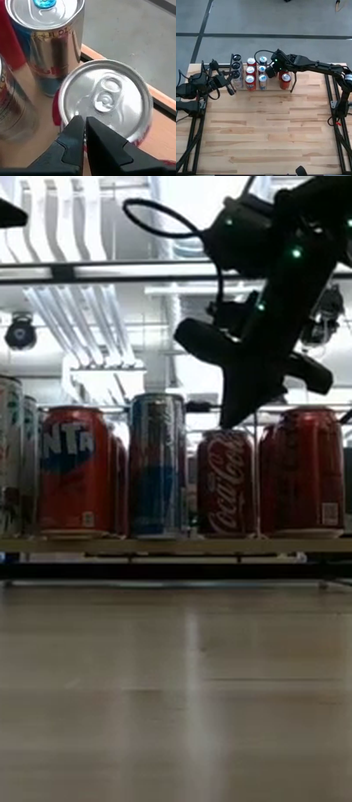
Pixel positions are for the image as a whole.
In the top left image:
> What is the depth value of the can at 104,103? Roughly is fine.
12 centimetres
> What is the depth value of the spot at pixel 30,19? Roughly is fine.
12 centimetres
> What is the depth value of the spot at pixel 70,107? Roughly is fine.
12 centimetres
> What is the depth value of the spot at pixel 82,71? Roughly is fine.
13 centimetres
